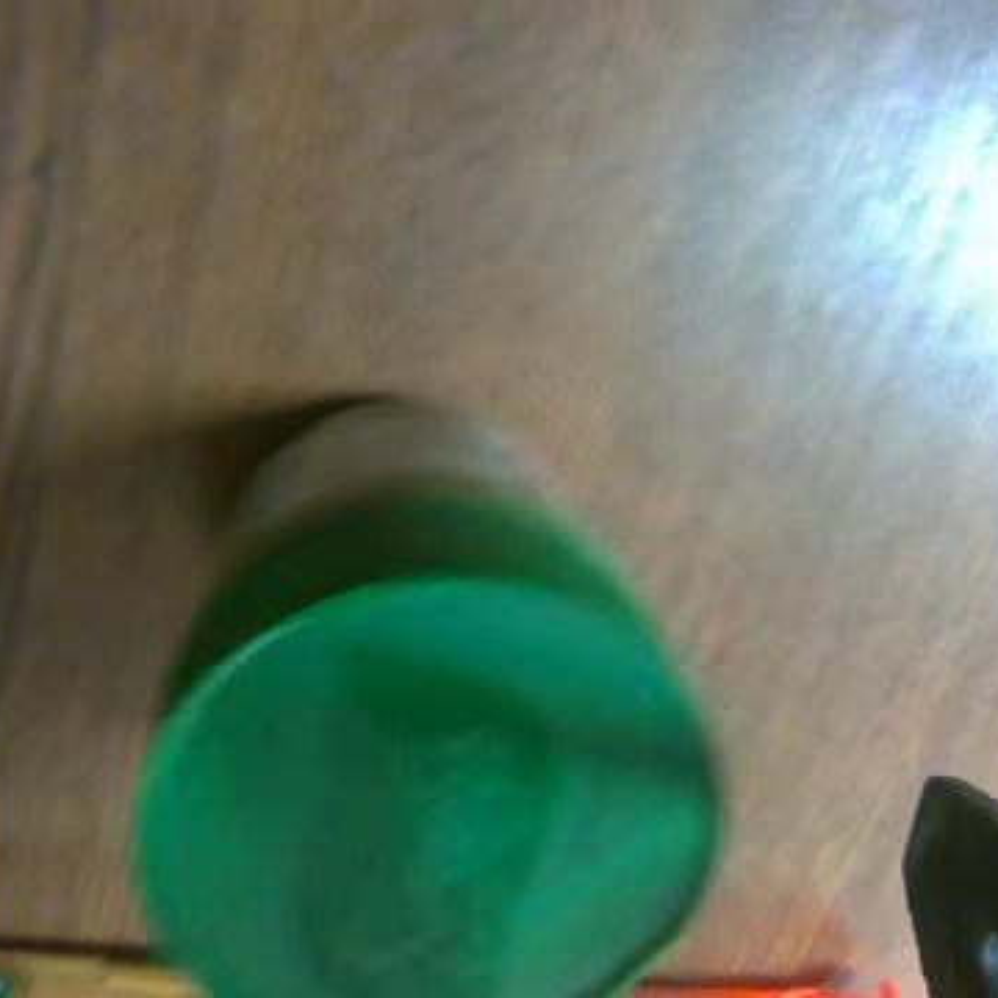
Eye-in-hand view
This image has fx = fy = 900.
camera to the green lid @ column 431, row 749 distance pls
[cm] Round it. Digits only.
10
